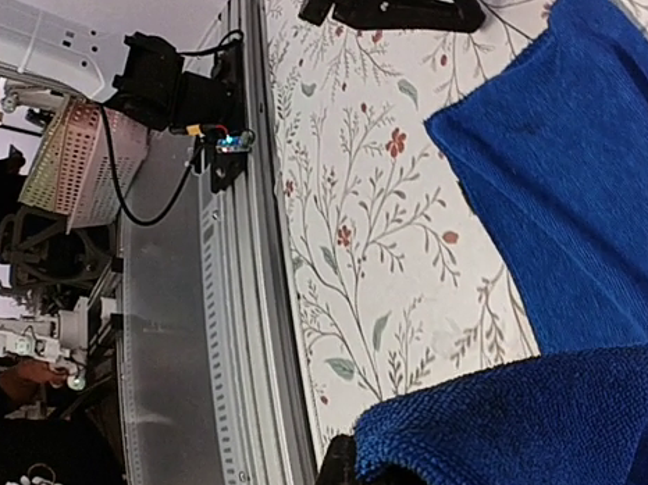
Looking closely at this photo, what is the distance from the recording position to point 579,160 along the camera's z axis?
0.20 meters

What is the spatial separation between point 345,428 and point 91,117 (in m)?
0.73

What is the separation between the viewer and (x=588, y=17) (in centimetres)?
19.5

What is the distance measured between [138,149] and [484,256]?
740 mm

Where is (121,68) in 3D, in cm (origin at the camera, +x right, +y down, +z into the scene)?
(-20.2, -16.7, 41.7)

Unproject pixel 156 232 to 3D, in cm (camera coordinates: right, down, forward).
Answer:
(-25.9, -1.3, 70.4)

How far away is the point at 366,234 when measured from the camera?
1.063 feet

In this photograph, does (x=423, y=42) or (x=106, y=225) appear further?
(x=106, y=225)

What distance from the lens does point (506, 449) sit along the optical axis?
0.08 metres

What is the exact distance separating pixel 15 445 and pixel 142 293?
56.7 centimetres

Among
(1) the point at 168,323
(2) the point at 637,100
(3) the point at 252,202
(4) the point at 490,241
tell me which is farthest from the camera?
(1) the point at 168,323

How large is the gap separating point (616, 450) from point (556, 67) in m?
0.20

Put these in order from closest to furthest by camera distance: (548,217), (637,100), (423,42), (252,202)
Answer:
(637,100)
(548,217)
(423,42)
(252,202)

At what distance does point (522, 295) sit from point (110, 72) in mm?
407

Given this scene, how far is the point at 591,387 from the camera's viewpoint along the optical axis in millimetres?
90

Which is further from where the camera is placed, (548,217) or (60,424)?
(60,424)

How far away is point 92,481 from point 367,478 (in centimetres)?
110.0

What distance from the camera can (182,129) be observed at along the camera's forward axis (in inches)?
18.77

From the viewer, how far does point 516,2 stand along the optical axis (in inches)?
9.52

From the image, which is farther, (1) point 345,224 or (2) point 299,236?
(2) point 299,236

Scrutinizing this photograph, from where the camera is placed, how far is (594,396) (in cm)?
8.8

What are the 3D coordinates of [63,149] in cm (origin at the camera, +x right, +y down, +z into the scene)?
(-50.0, -16.8, 80.1)

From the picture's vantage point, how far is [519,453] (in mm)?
77
